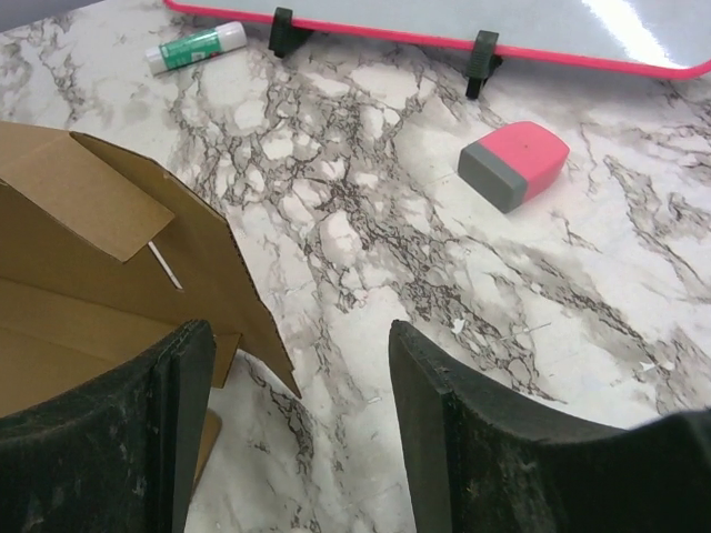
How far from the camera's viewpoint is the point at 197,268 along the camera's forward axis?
177 mm

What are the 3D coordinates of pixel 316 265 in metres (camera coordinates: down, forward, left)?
(0.000, 0.272, 0.023)

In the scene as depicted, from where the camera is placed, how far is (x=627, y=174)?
29.8 cm

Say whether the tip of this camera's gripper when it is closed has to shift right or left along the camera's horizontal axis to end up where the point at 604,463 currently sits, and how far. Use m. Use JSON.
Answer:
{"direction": "right", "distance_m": 0.039}

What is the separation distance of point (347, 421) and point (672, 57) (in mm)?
284

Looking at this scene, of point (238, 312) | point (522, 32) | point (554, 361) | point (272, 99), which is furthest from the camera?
point (272, 99)

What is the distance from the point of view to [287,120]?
342 mm

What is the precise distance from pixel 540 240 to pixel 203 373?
20.7 cm

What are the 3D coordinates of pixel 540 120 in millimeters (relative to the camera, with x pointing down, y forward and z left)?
(-96, 328, -121)

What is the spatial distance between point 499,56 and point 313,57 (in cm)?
14.2

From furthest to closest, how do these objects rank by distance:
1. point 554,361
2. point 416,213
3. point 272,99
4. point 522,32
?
point 272,99 > point 522,32 > point 416,213 > point 554,361

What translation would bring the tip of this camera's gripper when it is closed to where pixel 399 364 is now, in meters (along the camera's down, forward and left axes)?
(0.006, -0.020, -0.029)

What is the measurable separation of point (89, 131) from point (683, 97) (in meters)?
0.417

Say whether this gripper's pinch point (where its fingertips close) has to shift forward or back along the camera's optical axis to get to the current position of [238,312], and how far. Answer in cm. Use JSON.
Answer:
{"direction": "forward", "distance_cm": 4.8}

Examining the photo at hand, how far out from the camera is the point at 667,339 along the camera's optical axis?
239 mm

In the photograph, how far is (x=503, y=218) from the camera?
284 millimetres

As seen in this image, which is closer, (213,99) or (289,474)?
(289,474)

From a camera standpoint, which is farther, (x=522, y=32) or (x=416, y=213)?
(x=522, y=32)

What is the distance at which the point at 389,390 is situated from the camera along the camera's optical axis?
23.1 centimetres

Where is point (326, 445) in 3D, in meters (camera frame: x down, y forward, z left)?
(0.081, 0.217, 0.014)

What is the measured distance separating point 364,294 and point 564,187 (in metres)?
0.138

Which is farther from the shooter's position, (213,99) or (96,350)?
(213,99)

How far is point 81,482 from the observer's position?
64 millimetres

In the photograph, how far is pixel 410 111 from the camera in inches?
13.40

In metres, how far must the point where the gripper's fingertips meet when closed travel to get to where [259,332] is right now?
0.054

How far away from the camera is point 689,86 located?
0.340 m

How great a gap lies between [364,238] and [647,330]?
0.148 metres
